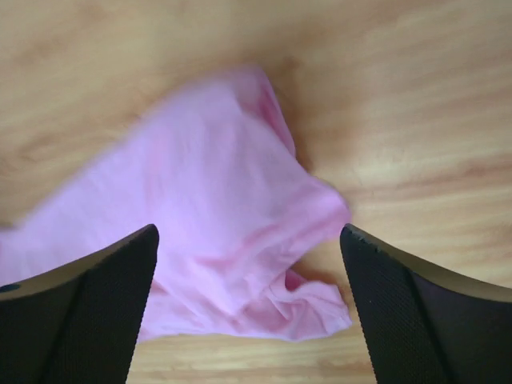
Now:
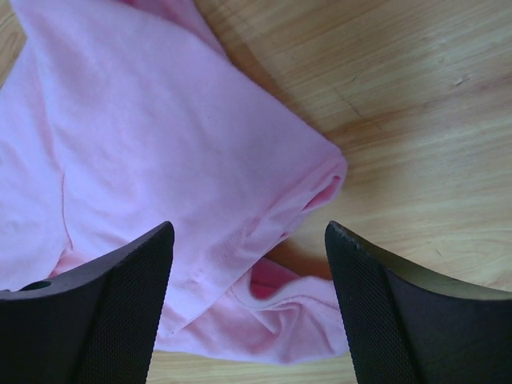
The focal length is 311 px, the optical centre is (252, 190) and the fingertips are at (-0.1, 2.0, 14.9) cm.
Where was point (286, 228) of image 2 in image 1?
[310, 245]
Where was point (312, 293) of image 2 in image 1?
[316, 292]
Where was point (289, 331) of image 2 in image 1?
[297, 318]
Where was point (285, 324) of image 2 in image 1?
[295, 313]
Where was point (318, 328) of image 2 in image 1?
[317, 317]
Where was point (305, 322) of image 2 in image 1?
[309, 312]
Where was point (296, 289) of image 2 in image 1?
[306, 289]
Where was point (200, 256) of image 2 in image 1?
[250, 262]
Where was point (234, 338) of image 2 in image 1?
[259, 321]
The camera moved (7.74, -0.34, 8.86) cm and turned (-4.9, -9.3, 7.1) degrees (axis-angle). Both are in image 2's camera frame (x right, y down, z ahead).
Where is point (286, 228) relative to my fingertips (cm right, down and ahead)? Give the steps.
Same point in image 1: (310, 245)
Lens distortion: small
Corrected for the turn = (310, 245) rotated by (4.9, 9.3, -7.1) degrees = (368, 209)
Parallax in x = 368 - 286 = 82 px
Pixels from centre = 368 - 252 = 116 px
Depth = (focal length × move right - pixels from centre × move ahead) / parallax = (311 × 7.74 - 116 × 8.86) / 82 = (2407.14 - 1027.76) / 82 = 1379.38 / 82 = 16.8 cm
Right of the camera = (x - centre x) × depth / focal length = (286 - 252) × 16.8 / 311 = 1.8 cm
Down from the camera = (y - centre y) × depth / focal length = (228 - 190) × 16.8 / 311 = 2.1 cm
From the fingertips = (right, down, depth) - fingertips = (1.8, 2.1, 16.8) - (-0.1, 2.0, 14.9) = (1.9, 0.1, 1.9) cm
Would the fingertips close on that exact spot? maybe
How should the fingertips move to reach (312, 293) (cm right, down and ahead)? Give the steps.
Same point in image 1: (316, 292)
Lens distortion: small
Corrected for the turn = (316, 292) rotated by (4.9, 9.3, -7.1) degrees = (380, 256)
Parallax in x = 380 - 312 = 68 px
Pixels from centre = 380 - 252 = 128 px
Depth = (focal length × move right - pixels from centre × move ahead) / parallax = (311 × 7.74 - 128 × 8.86) / 68 = (2407.14 - 1134.08) / 68 = 1273.06 / 68 = 18.7 cm
Right of the camera = (x - centre x) × depth / focal length = (312 - 252) × 18.7 / 311 = 3.6 cm
Down from the camera = (y - centre y) × depth / focal length = (293 - 190) × 18.7 / 311 = 6.2 cm
From the fingertips = (right, down, depth) - fingertips = (3.6, 6.2, 18.7) - (-0.1, 2.0, 14.9) = (3.7, 4.2, 3.8) cm
Would the fingertips close on that exact spot? no
